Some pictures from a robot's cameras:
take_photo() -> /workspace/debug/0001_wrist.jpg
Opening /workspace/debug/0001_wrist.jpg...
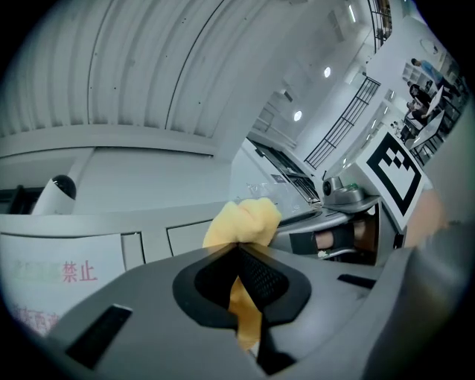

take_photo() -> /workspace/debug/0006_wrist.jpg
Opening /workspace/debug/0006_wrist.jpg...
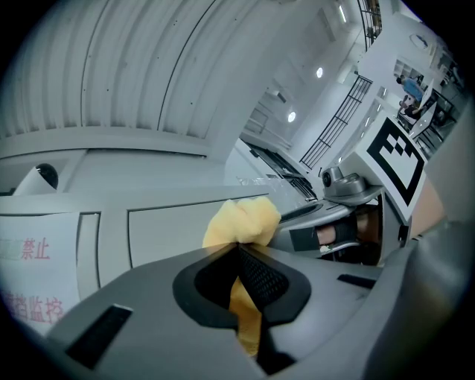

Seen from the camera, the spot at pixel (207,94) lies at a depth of 0.84 m.
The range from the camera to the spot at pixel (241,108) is 0.88 m.
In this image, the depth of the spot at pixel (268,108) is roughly 3.83 m.
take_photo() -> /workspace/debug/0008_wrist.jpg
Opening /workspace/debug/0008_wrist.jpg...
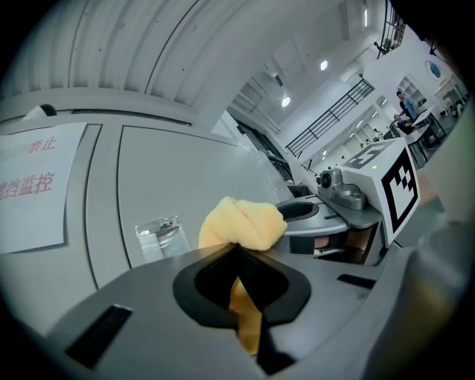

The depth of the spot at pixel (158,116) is 0.78 m.
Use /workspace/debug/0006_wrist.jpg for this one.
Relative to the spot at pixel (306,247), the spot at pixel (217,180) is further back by 0.92 m.
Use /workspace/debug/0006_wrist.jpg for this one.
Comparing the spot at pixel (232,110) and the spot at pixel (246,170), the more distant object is the spot at pixel (246,170).
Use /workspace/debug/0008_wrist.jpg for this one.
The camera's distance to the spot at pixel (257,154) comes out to 0.62 m.
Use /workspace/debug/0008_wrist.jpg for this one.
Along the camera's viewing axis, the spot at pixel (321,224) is 0.08 m out.
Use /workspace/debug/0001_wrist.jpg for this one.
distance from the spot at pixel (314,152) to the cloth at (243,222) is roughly 6.61 m
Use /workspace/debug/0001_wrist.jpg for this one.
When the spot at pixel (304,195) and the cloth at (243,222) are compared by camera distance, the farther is the spot at pixel (304,195).
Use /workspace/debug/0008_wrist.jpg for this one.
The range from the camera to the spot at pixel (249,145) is 1.85 m.
